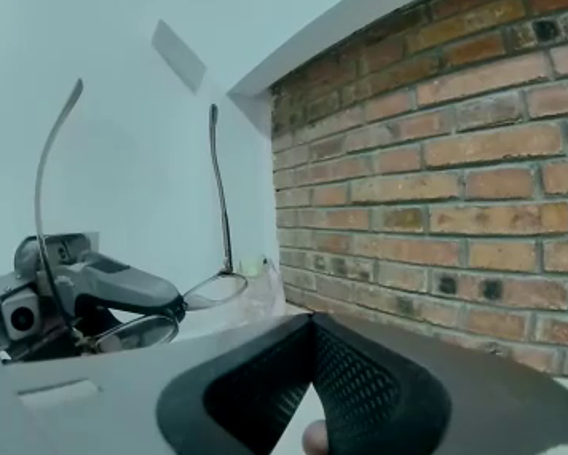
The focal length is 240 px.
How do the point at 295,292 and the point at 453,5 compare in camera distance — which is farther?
the point at 295,292

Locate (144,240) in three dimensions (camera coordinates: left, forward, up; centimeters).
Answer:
(42.8, 70.4, -4.6)

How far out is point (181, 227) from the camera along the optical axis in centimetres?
75.5

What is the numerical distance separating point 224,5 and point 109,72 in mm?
432

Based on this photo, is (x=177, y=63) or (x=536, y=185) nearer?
(x=536, y=185)

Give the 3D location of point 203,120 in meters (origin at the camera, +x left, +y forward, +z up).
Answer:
(0.258, 0.693, 0.325)

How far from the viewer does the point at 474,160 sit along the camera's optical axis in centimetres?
31.0

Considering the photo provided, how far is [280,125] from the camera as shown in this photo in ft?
2.395

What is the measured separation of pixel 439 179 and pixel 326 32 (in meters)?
0.386

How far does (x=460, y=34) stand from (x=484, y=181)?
0.911ft

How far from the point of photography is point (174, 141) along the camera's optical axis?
28.49 inches

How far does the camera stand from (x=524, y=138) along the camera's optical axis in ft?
0.788

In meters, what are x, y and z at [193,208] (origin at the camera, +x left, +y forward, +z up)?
(0.291, 0.763, 0.058)

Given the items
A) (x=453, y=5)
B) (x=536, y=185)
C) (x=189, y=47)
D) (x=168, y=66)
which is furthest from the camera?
(x=168, y=66)

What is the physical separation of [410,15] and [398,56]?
10.0cm

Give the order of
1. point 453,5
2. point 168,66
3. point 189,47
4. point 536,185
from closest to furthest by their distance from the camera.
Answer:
point 536,185 → point 453,5 → point 189,47 → point 168,66

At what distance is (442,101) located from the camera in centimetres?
33.4

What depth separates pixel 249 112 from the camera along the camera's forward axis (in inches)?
28.90

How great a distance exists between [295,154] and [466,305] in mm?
566

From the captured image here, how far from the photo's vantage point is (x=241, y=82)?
619 millimetres

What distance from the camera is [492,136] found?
0.917 feet

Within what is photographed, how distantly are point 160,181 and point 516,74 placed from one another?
0.904 metres

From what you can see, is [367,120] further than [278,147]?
No
